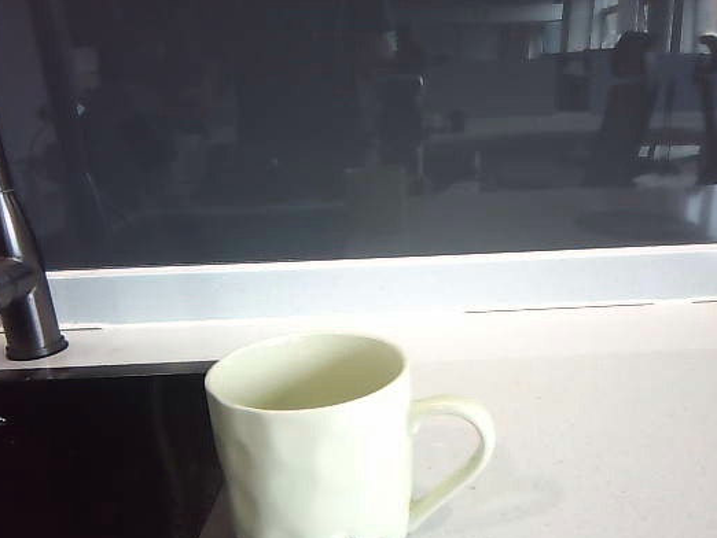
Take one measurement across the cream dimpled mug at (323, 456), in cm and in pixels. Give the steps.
Real size ~ 11.9 cm
Opposite edges: (225, 479), (490, 418)
Apparent size = sqrt((490 - 225)**2 + (479 - 418)**2) = 272 px
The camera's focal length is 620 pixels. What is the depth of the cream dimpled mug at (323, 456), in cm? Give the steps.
Distance from the camera = focal length * real size / apparent size = 620 * 11.9 / 272 = 27.1 cm
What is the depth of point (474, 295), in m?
0.622
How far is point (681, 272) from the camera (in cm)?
62.3
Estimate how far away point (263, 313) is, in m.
0.622
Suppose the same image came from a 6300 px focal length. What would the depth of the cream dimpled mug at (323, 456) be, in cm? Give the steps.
Distance from the camera = focal length * real size / apparent size = 6300 * 11.9 / 272 = 275.6 cm
